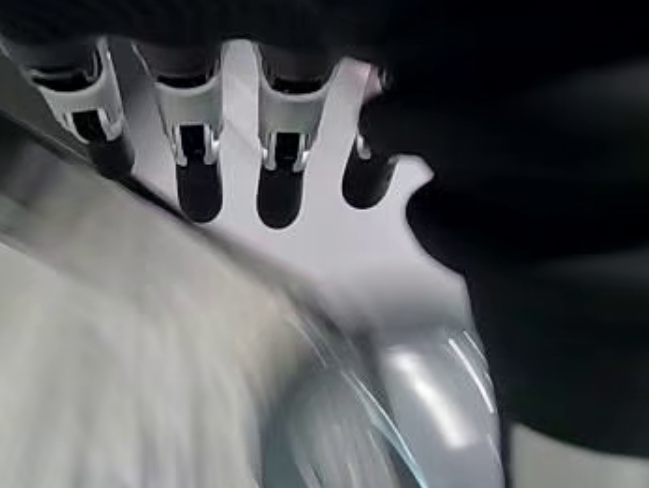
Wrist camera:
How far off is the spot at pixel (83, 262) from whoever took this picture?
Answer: 107.3 centimetres
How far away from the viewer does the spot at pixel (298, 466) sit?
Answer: 109.2 centimetres
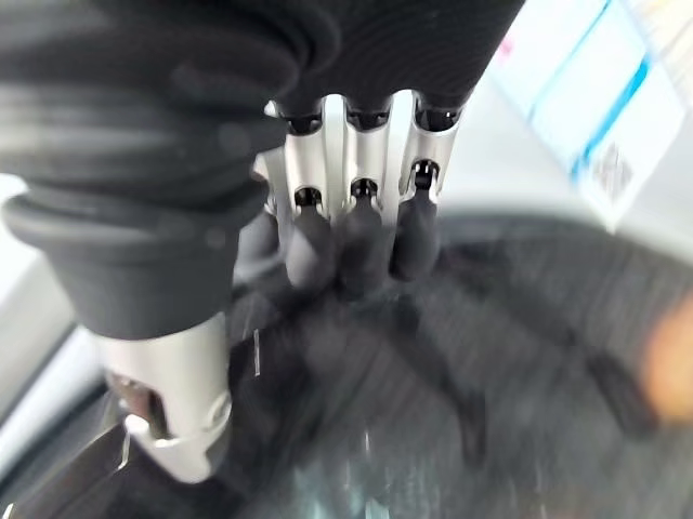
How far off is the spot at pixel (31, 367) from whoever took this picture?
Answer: 12.7 centimetres
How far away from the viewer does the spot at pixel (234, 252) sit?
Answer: 6.8 centimetres
